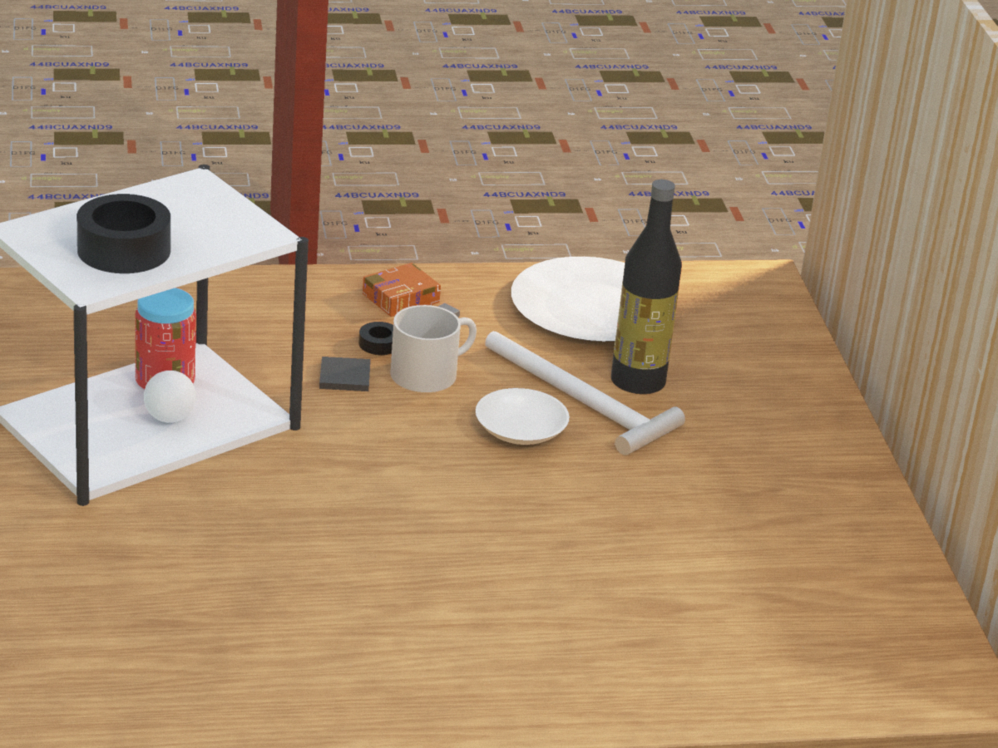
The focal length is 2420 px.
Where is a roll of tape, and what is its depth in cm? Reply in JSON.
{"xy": [124, 233], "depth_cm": 287.2}
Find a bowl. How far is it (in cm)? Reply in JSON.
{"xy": [521, 415], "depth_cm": 319.8}
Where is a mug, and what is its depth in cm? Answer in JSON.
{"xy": [427, 347], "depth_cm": 319.8}
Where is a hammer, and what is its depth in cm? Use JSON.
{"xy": [591, 396], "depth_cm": 321.9}
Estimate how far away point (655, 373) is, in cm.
326.2
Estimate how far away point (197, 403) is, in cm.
314.6
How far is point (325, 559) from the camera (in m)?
2.905
